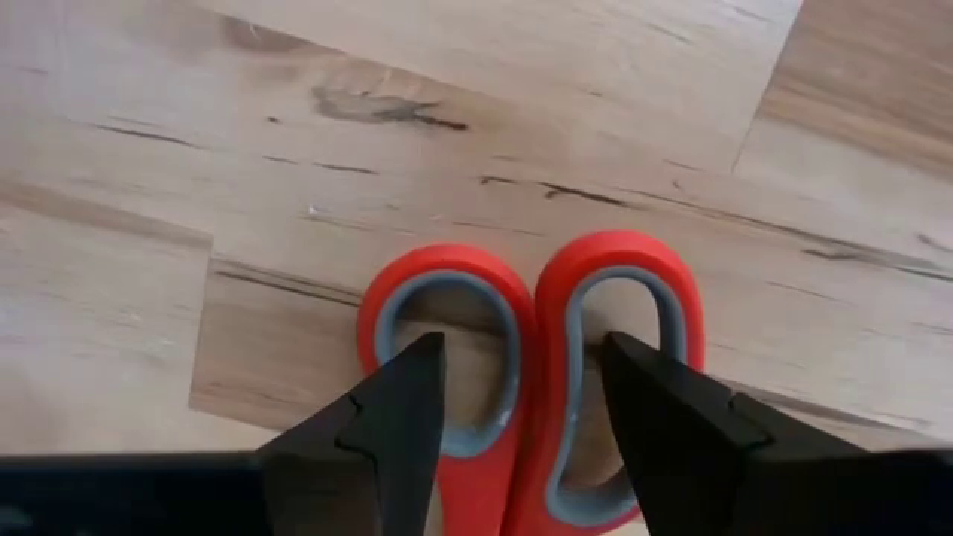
side offset the scissors seen at <501, 466>: 0.7 cm to the left.
